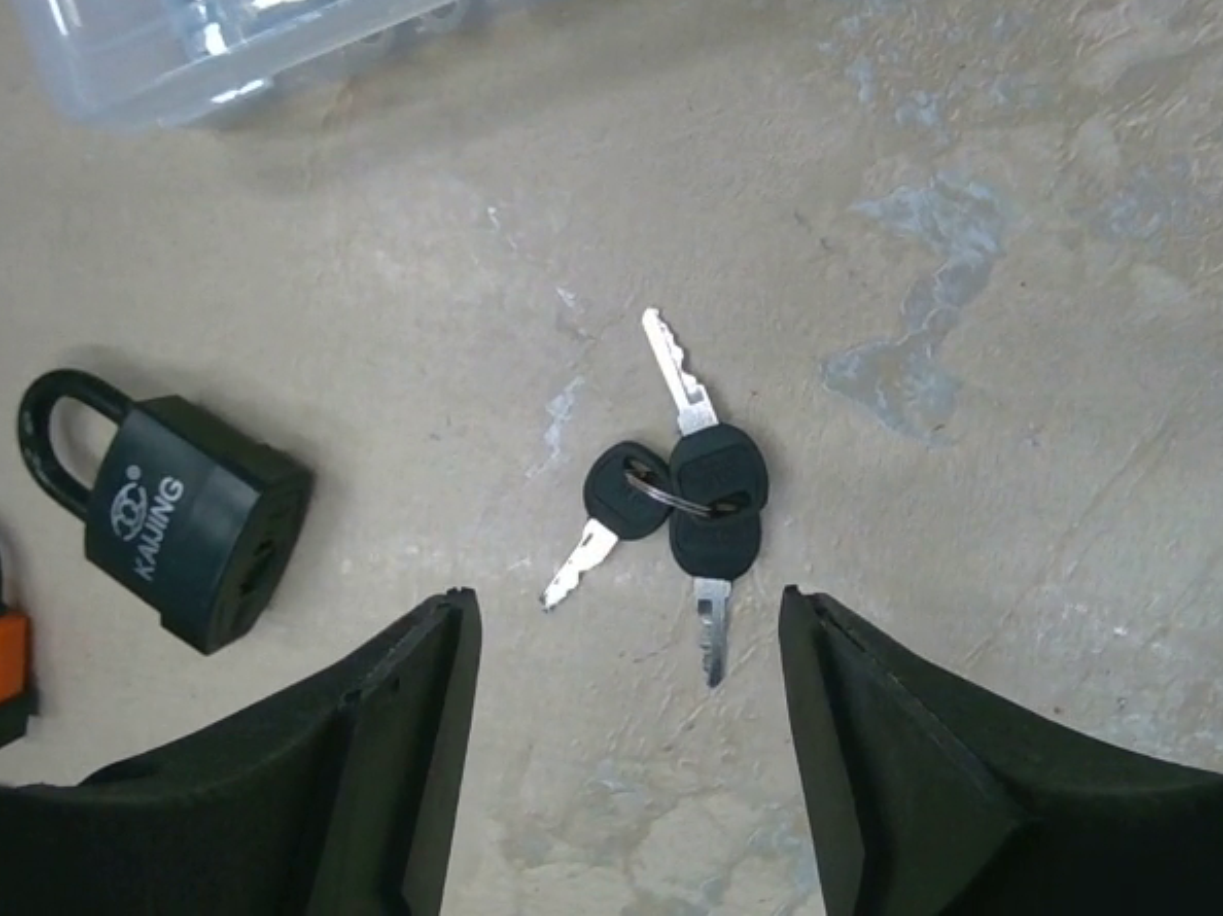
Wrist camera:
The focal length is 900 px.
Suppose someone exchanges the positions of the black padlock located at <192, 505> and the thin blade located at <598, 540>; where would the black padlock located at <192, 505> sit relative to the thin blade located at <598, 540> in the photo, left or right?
right
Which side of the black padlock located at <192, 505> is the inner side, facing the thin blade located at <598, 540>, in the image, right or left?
right
